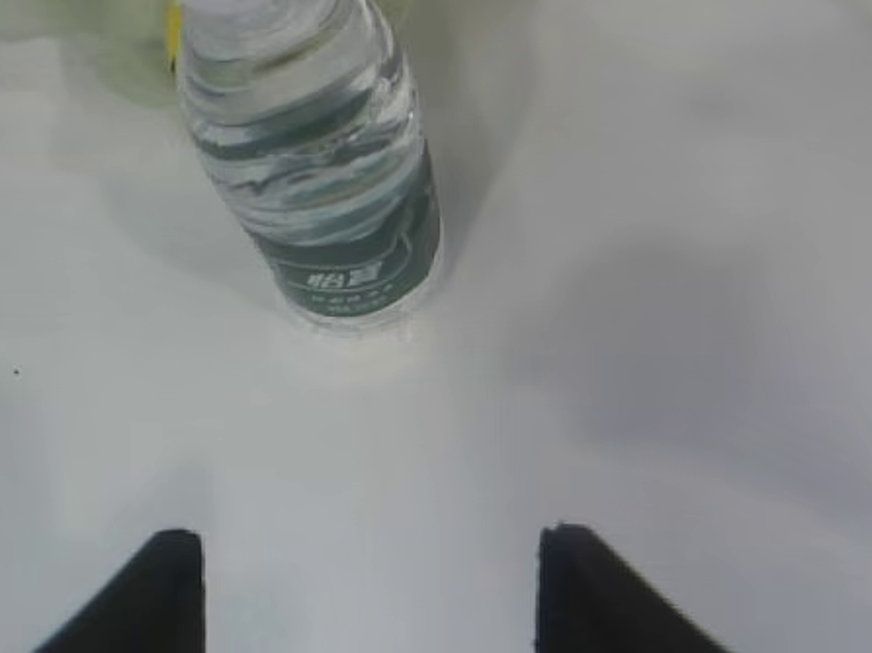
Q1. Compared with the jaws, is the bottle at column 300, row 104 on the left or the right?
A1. Left.

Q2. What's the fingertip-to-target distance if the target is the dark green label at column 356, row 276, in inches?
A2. Approximately 6.8 in.

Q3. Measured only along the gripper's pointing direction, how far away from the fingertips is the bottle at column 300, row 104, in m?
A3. Approximately 0.125 m.

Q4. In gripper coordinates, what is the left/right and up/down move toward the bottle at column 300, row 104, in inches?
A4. Left by 0.6 in, then up by 1.7 in.

